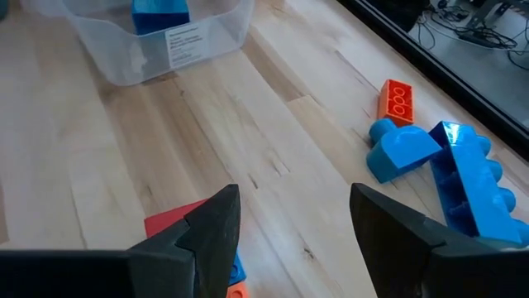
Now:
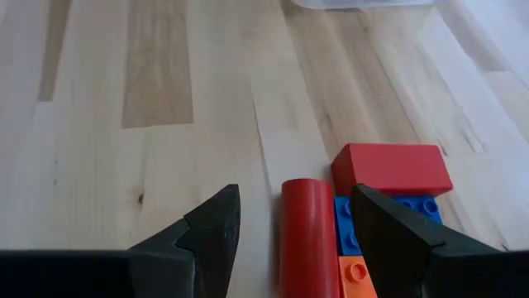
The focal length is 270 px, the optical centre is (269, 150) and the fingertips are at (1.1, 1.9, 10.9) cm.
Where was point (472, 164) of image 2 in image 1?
[279, 187]
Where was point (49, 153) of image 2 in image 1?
out of view
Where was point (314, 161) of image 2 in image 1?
[135, 232]
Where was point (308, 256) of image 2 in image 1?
out of view
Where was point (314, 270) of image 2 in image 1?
out of view
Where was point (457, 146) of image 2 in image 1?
[266, 176]
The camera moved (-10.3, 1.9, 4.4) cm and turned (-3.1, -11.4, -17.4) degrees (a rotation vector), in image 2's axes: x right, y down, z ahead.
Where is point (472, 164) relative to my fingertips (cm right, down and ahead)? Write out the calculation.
Same point in image 1: (279, 187)
Lens distortion: small
With the camera's turn undone = (279, 187) rotated by (3.1, 11.4, 17.4) degrees = (323, 183)
Disparity in x = 323 − 472 = -149 px
Pixels from centre = 323 − 269 = 54 px
Depth = (focal length × move right − pixels from centre × move ahead) ÷ disparity = (270 × (-10.3) − 54 × 4.4) ÷ (-149) = (-2781 − 237.6) ÷ (-149) = -3018.6 ÷ (-149) = 20.3 cm
Right of the camera ≈ 15.5 cm
Down from the camera ≈ 1.1 cm
Offset = (right, down, depth) − fingertips = (15.5, 1.1, 20.3) − (1.1, 1.9, 10.9) = (14.4, -0.8, 9.4) cm
Between the fingers? no
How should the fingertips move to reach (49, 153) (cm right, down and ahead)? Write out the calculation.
Same point in image 1: out of view, so can't triangulate
Depth ≈ 16.0 cm
Right of the camera ≈ -13.3 cm
Down from the camera ≈ 0.2 cm
Offset = (right, down, depth) − fingertips = (-13.3, 0.2, 16.0) − (1.1, 1.9, 10.9) = (-14.4, -1.7, 5.1) cm
Between the fingers? no
